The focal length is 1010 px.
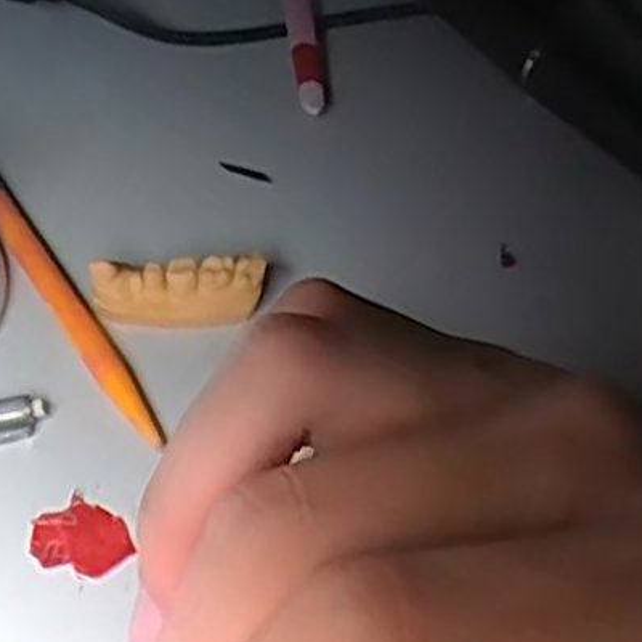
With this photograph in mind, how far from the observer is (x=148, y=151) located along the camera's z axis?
0.348 m

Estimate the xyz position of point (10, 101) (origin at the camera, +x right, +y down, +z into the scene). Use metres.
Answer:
(-0.112, -0.079, 0.360)

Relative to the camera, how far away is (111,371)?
0.283m

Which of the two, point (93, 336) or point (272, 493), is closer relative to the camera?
point (272, 493)

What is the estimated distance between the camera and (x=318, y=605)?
11.5 centimetres

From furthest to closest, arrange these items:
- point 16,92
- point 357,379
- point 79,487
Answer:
point 16,92 > point 79,487 > point 357,379

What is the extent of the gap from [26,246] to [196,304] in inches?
2.39

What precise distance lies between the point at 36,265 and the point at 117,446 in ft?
0.233

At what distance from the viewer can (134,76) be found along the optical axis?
1.199ft

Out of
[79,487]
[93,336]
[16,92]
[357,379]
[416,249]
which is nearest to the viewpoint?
[357,379]

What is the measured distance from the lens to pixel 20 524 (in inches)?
10.06

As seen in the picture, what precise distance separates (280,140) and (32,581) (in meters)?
0.175

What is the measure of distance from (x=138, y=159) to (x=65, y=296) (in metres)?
0.069

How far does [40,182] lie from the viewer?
33.8 cm

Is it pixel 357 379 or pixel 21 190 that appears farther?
pixel 21 190

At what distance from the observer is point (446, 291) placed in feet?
1.035

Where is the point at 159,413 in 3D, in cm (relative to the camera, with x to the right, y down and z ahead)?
(-4.5, 2.6, 28.2)

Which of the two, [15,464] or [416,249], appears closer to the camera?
[15,464]

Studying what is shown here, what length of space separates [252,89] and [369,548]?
274 mm

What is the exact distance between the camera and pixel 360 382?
143 mm

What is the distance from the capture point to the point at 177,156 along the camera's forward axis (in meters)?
0.348

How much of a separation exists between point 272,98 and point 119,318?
114 mm

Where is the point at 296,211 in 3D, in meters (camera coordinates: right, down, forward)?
(-0.008, -0.036, 0.332)
